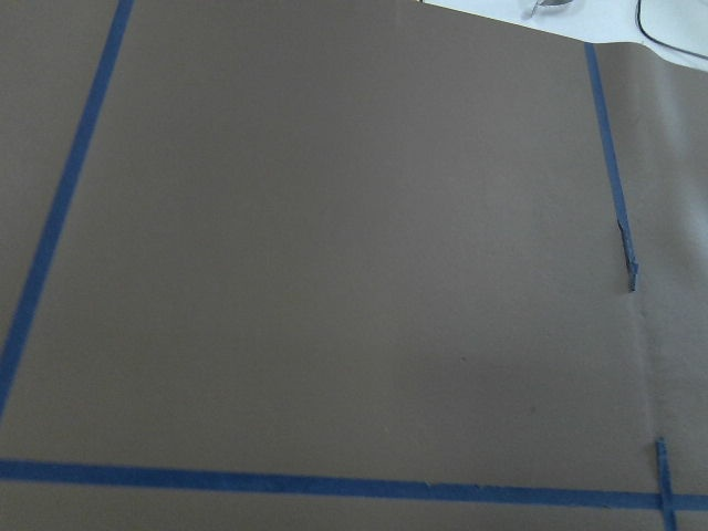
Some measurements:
<question>Checking: how far is the spot at pixel [505, 285] from my camera right now?</question>
<answer>0.371 m.</answer>
<question>Which is closer to the camera if you compare the spot at pixel [186, 507] and the spot at pixel [587, 493]?</question>
<answer>The spot at pixel [186, 507].</answer>
<question>Looking at this photo, what's the depth of the spot at pixel [197, 333]?</question>
<answer>0.312 m.</answer>
<question>Compute the depth of the spot at pixel [668, 385] in camera coordinates.</question>
<answer>0.369 m.</answer>
<question>Give me the depth of the spot at pixel [202, 148].</question>
<answer>0.360 m.</answer>
<question>Give the depth of the spot at pixel [368, 511] relative to the camera.</question>
<answer>0.296 m.</answer>
<question>What is the distance between the spot at pixel [505, 285] and the spot at pixel [197, 333], measured point to point?</question>
<answer>0.211 m.</answer>
